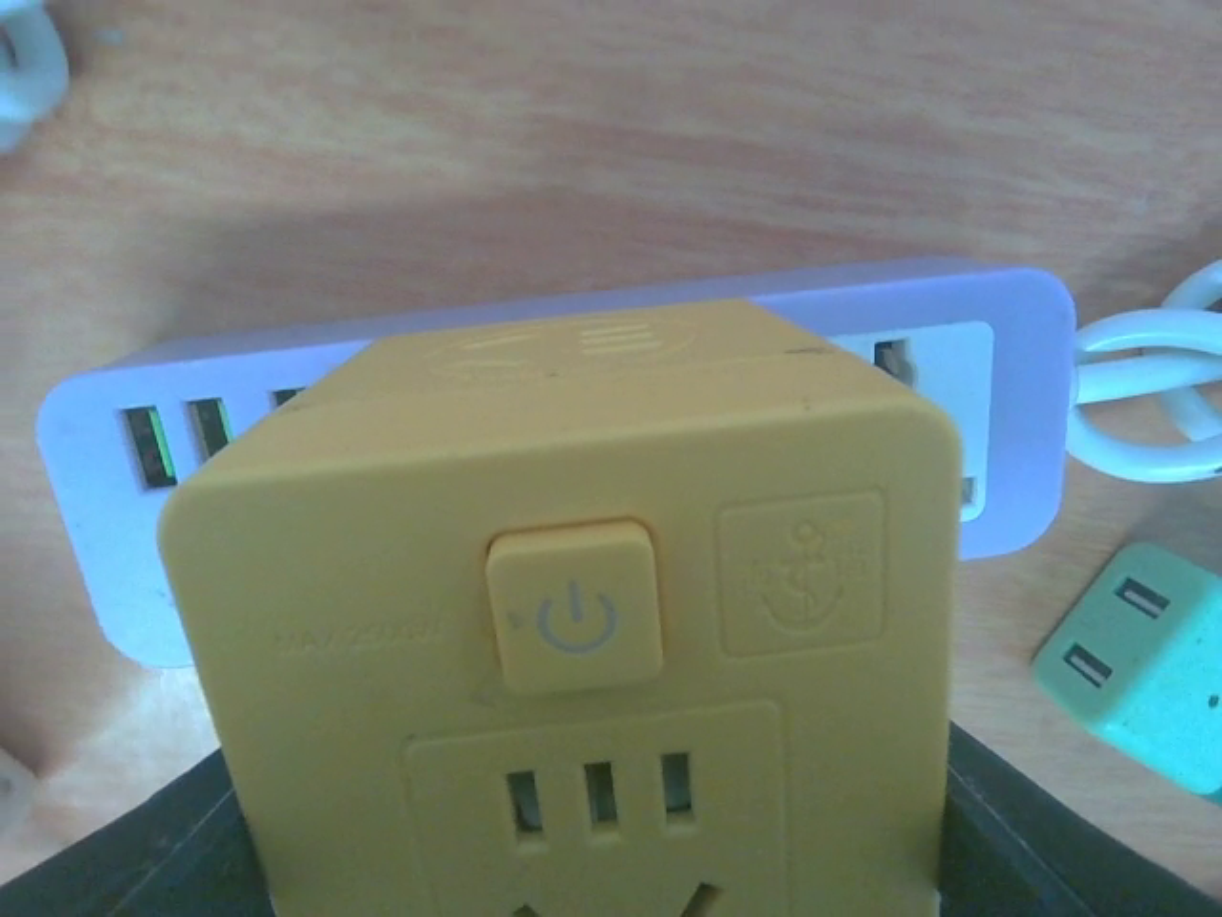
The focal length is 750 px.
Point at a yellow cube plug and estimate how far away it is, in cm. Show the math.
Location: (573, 575)
Edge pixels: (180, 609), (949, 609)
Span in pixels = 949 - 180 = 769 px
Actual span ≈ 6.1 cm
Depth = focal length · actual span / span in pixels = 750 · 6.1 / 769 = 5.9 cm
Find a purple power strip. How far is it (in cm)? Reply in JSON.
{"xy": [96, 478], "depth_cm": 10.9}
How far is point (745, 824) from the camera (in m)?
0.07
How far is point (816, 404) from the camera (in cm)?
5.6
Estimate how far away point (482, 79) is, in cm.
12.6
